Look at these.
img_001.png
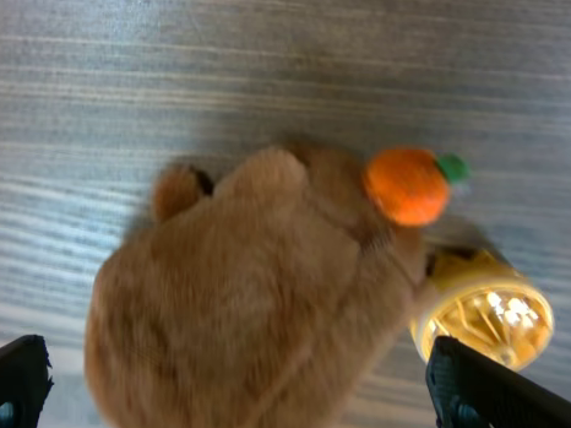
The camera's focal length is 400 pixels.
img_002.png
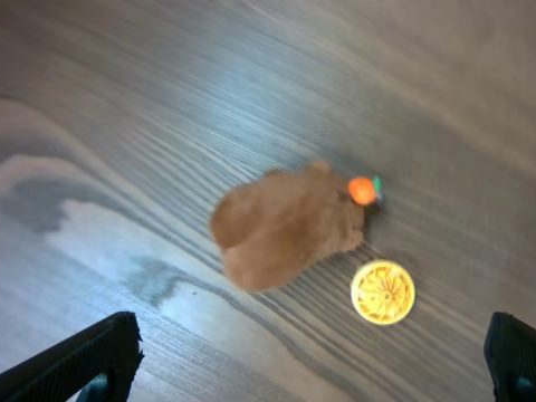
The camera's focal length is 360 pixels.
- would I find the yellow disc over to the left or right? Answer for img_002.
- Right
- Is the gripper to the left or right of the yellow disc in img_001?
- Left
